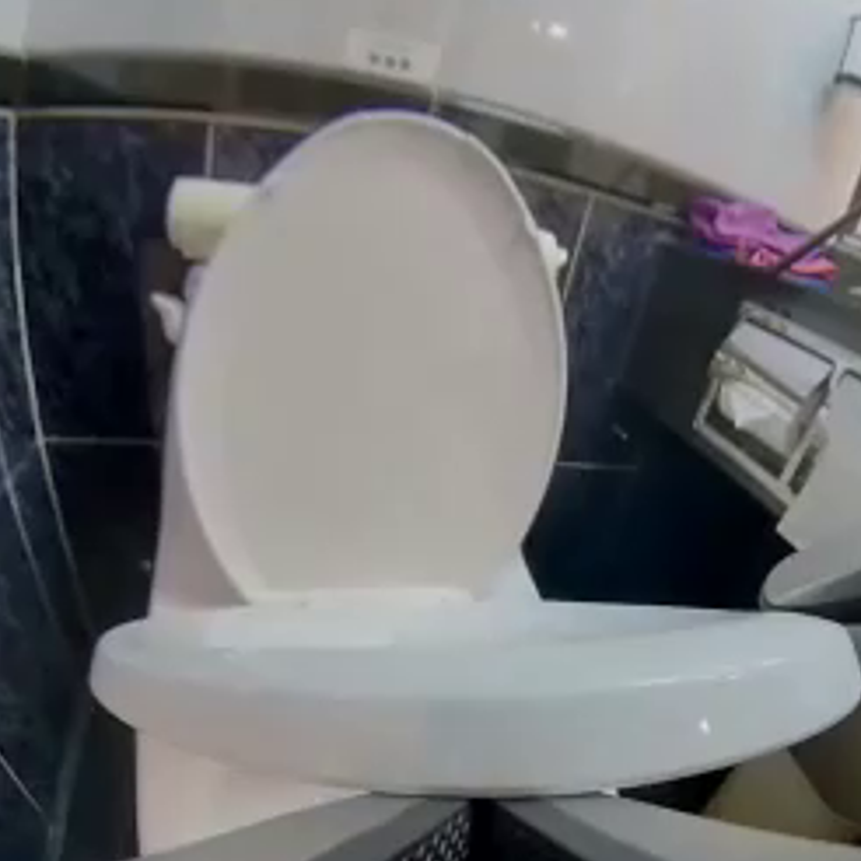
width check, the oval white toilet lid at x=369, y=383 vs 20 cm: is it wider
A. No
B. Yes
B
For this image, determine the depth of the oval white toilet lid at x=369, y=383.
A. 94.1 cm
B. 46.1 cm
B
